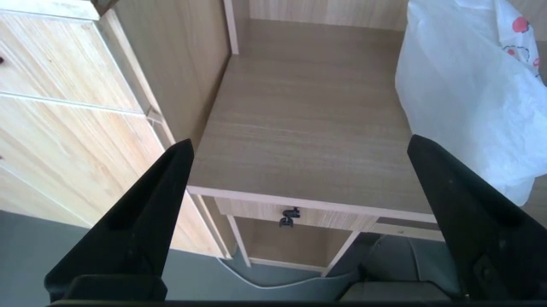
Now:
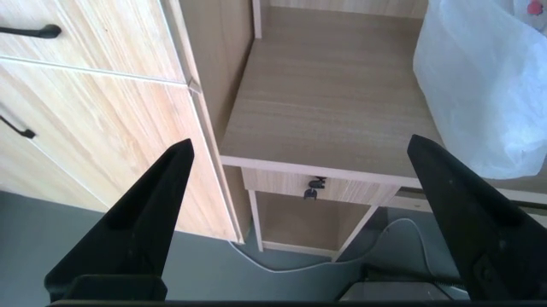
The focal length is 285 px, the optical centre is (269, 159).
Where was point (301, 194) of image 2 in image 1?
[278, 221]
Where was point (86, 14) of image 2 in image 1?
[25, 44]
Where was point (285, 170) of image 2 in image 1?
[257, 200]
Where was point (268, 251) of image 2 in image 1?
[257, 267]
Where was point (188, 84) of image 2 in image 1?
[146, 114]
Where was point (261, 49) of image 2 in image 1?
[238, 65]
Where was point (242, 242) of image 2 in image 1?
[229, 257]
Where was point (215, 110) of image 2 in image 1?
[185, 134]
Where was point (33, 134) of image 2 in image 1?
[0, 157]
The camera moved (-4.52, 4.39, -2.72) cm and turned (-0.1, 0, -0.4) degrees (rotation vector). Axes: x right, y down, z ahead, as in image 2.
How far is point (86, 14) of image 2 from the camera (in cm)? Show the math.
Match in image 1: (25, 44)
Lens distortion: small
Without the rotation = (25, 44) rotated by (0.1, 0, 0.4) degrees = (26, 42)
Shift in x = 26 − 86 = -60 px
Pixels from centre = 26 − 269 = -243 px
Depth = (focal length × move right − pixels from centre × move ahead) / shift = (285 × (-4.52) − (-243) × (-2.72)) / (-60) = (-1288.2 − 660.96) / (-60) = -1949.16 / (-60) = 32.5 cm
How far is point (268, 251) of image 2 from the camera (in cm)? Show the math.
Match in image 1: (257, 267)
Lens distortion: small
Without the rotation = (257, 267) rotated by (0.1, 0, 0.4) degrees = (256, 266)
Shift in y = 266 − 251 = 15 px
Pixels from centre = 266 − 159 = 107 px
Depth = (focal length × move down − pixels from centre × move ahead) / shift = (285 × 4.39 − 107 × (-2.72)) / 15 = (1251.15 − (-291.04)) / 15 = 1542.19 / 15 = 102.8 cm
